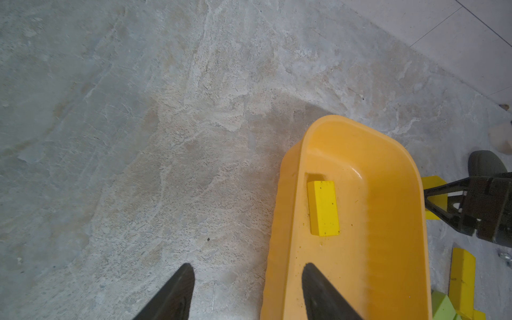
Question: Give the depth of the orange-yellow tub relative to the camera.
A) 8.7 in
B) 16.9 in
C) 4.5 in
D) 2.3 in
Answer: A) 8.7 in

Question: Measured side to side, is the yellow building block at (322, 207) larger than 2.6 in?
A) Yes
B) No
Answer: B) No

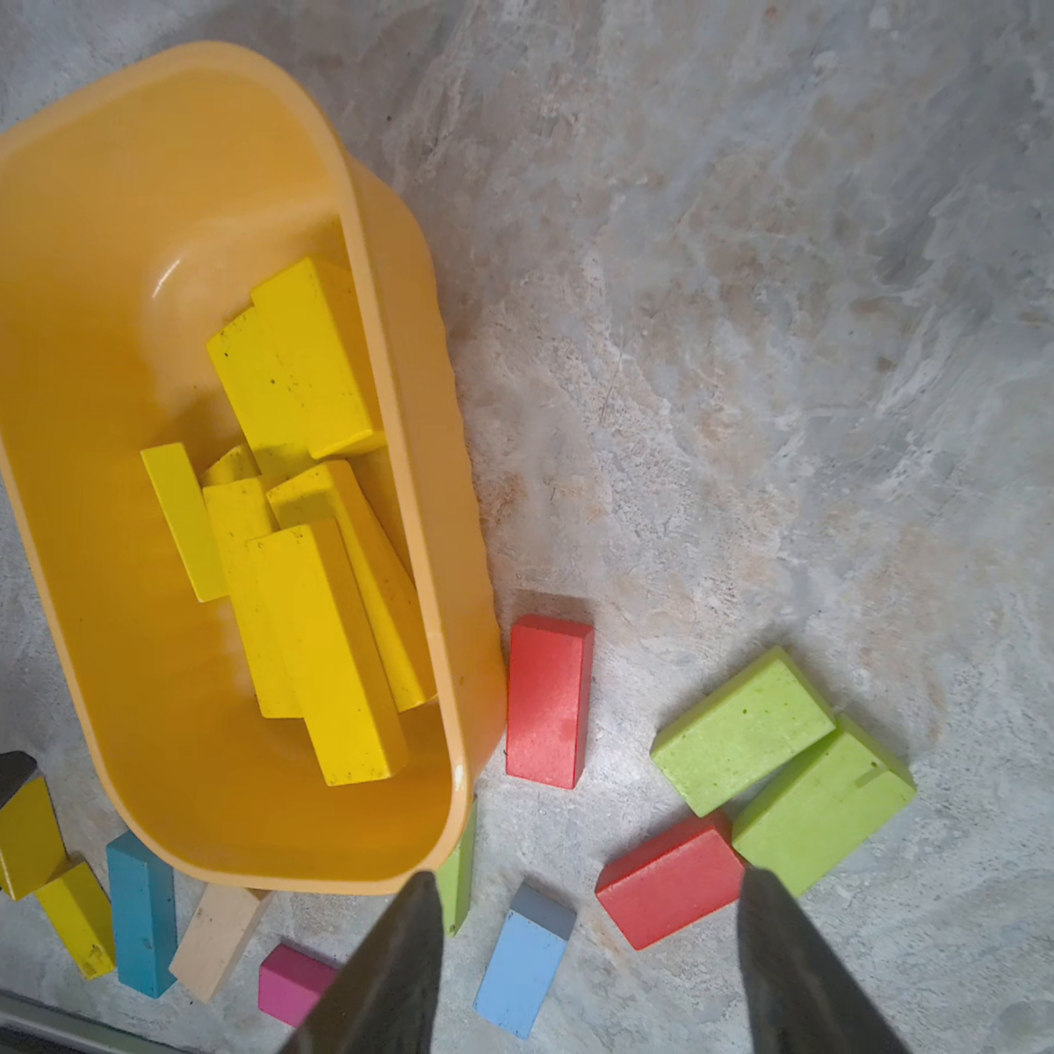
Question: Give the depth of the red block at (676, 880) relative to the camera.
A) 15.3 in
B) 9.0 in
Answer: B) 9.0 in

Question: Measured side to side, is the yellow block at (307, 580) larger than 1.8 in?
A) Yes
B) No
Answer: B) No

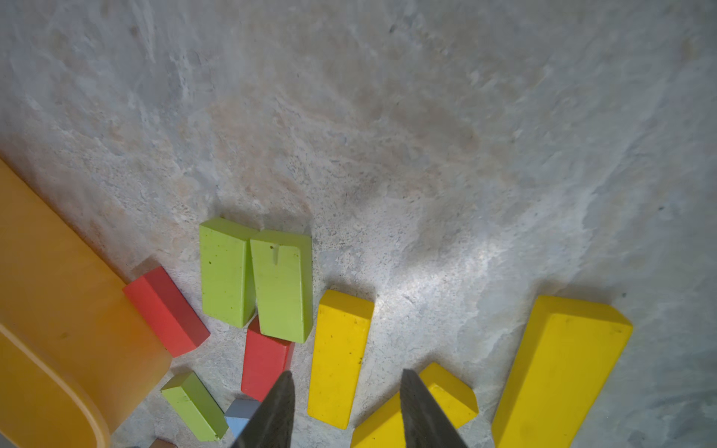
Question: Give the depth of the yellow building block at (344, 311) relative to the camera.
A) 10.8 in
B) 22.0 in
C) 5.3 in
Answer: C) 5.3 in

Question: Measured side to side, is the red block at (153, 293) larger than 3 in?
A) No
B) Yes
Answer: A) No

